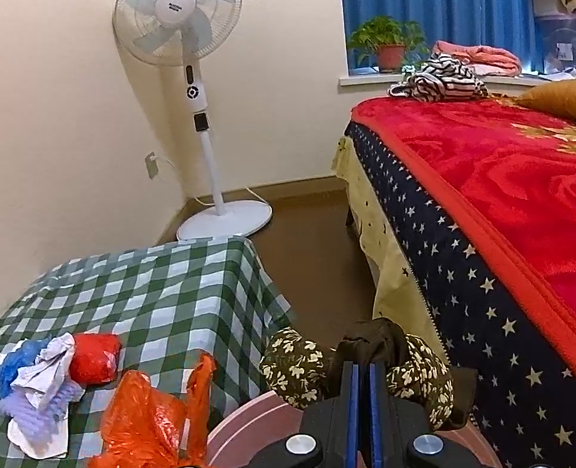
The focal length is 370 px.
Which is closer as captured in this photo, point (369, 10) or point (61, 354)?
point (61, 354)

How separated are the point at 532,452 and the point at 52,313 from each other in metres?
0.64

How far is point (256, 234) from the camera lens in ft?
4.55

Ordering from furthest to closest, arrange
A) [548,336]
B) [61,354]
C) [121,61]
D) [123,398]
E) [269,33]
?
[269,33] > [121,61] > [61,354] > [123,398] > [548,336]

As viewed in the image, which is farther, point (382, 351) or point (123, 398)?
point (123, 398)

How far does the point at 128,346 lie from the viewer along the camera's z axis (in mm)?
385

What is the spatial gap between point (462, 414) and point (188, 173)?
5.242 feet

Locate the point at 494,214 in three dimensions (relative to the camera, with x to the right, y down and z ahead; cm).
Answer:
(16.2, -2.0, 25.9)

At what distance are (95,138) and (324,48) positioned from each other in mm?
926

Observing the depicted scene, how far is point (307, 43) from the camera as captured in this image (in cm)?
135.2

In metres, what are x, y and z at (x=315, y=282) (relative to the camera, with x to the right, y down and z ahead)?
(0.079, 0.141, 1.067)

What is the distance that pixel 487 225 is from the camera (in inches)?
9.85

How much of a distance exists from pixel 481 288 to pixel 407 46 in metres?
1.71

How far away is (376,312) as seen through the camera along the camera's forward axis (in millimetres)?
486

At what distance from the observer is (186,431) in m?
0.20

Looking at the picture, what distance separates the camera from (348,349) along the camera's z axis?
12.6 cm

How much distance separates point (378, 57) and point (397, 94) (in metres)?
0.92

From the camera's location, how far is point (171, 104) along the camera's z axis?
145.9cm

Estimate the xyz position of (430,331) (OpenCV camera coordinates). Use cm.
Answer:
(13.4, 9.2, 32.1)

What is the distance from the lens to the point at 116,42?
1.04 m

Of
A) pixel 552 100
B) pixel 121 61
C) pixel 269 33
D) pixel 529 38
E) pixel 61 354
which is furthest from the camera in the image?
pixel 529 38

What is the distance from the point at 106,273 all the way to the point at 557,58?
244.2 centimetres

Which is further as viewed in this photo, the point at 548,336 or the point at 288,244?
the point at 288,244
